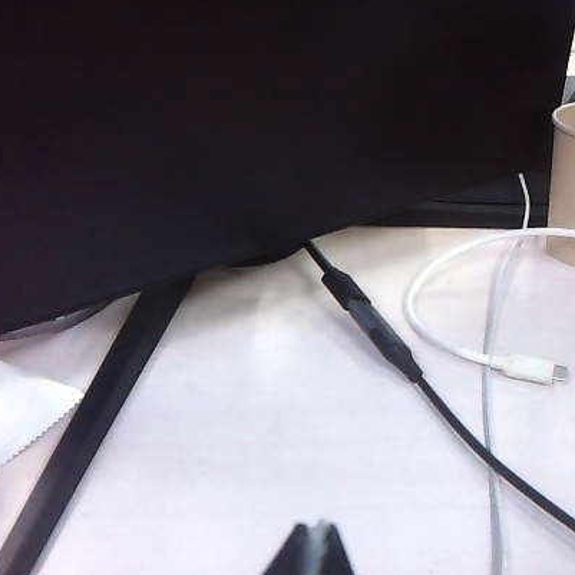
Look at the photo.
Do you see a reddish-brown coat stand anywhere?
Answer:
nope
